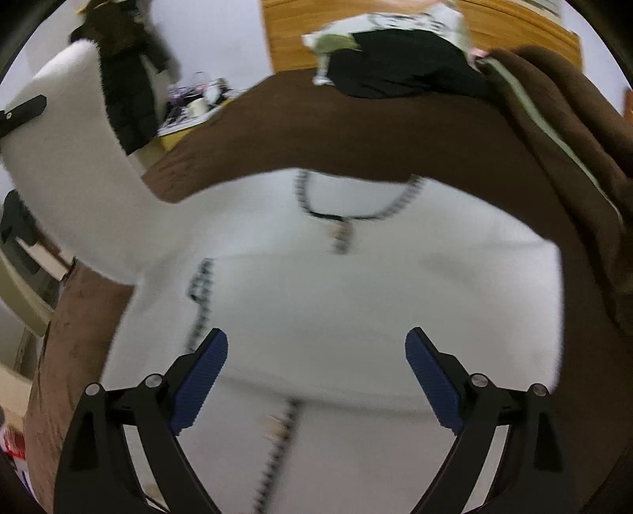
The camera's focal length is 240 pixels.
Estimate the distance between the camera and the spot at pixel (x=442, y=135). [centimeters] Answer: 38.0cm
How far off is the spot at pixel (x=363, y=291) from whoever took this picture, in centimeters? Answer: 23.0cm
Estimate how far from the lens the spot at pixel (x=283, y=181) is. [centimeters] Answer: 33.8cm
